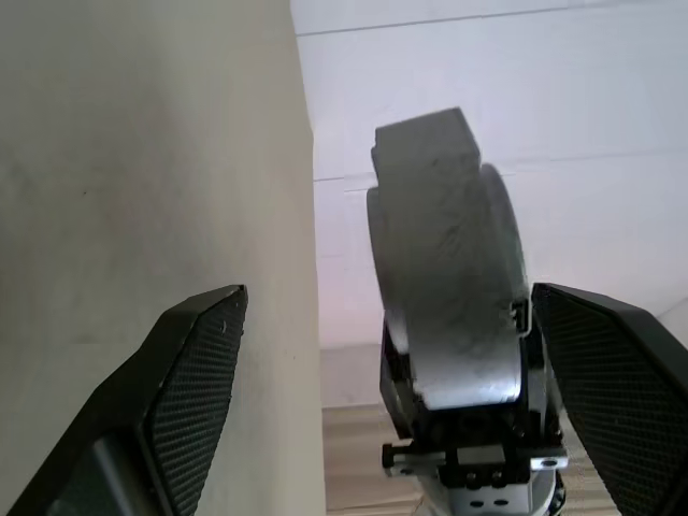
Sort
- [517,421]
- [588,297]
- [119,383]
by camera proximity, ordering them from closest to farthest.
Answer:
[119,383] → [588,297] → [517,421]

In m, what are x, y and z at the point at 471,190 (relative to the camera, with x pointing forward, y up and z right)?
(0.100, 0.016, 0.029)

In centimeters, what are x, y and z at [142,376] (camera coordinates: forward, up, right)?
(6.4, -1.8, -3.1)

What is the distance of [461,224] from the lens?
0.099 meters

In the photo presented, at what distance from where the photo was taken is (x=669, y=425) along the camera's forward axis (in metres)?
0.063

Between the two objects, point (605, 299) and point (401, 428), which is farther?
point (401, 428)

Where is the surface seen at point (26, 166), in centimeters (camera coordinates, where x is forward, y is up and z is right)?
(10.1, 2.2, -7.7)

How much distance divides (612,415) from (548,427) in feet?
0.297

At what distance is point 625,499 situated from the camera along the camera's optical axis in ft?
0.231

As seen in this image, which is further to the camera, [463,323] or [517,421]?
[517,421]

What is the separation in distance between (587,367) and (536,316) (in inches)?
0.77

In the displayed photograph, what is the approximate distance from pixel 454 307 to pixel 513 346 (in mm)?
17

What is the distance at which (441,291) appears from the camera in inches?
3.92

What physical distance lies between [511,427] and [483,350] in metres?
0.068

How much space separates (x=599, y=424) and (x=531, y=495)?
10.6 cm

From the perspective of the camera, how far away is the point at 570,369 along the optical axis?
8.9 centimetres

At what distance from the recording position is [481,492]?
154mm

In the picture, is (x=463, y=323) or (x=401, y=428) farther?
(x=401, y=428)

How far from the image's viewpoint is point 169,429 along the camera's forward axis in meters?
0.063

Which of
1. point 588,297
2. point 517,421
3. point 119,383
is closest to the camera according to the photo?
point 119,383

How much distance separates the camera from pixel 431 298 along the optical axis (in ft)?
0.328

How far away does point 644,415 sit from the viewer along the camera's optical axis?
66mm

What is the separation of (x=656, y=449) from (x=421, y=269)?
54 millimetres
